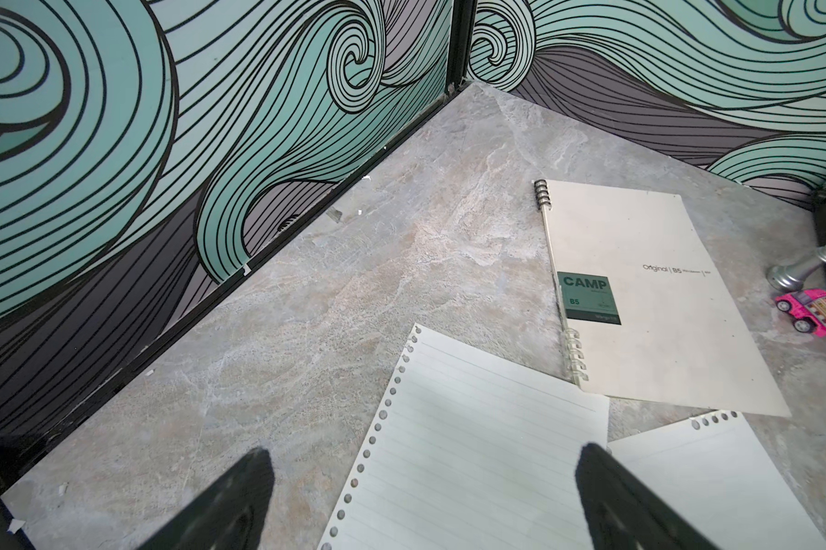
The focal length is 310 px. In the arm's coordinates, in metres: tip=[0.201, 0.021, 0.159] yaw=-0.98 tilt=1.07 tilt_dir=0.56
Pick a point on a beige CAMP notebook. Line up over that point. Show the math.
Beige CAMP notebook: pixel (660, 342)
Going straight down, the gripper lands at: (409, 485)
Error right in the image ≈ 0.239 m
Error up in the image ≈ 0.111 m
Image right, in the arm's axes = (cos(yaw), sin(yaw)) = (cos(-0.98), sin(-0.98)) = (0.557, -0.830)
Image up, in the arm's axes = (-sin(yaw), cos(yaw)) = (0.830, 0.557)
Move = error right × image right + error up × image up = 0.239 × (0.557, -0.830) + 0.111 × (0.830, 0.557) = (0.225, -0.137) m
Target = tip + move = (0.201, 0.021) + (0.225, -0.137) = (0.426, -0.116) m
Distance to move = √(0.225² + (-0.137)²) = 0.263 m
Lined up already (within 0.02 m)? 0.263 ≥ 0.02, so no
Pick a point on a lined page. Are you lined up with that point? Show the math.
Lined page: pixel (464, 480)
Going straight down, the gripper lands at: (409, 485)
Error right in the image ≈ 0.041 m
Error up in the image ≈ 0.004 m
Image right, in the arm's axes = (cos(yaw), sin(yaw)) = (cos(-0.98), sin(-0.98)) = (0.557, -0.830)
Image up, in the arm's axes = (-sin(yaw), cos(yaw)) = (0.830, 0.557)
Move = error right × image right + error up × image up = 0.041 × (0.557, -0.830) + 0.004 × (0.830, 0.557) = (0.026, -0.032) m
Target = tip + move = (0.201, 0.021) + (0.026, -0.032) = (0.227, -0.011) m
Distance to move = √(0.026² + (-0.032)²) = 0.041 m
Lined up (within 0.02 m)? 0.041 ≥ 0.02, so no
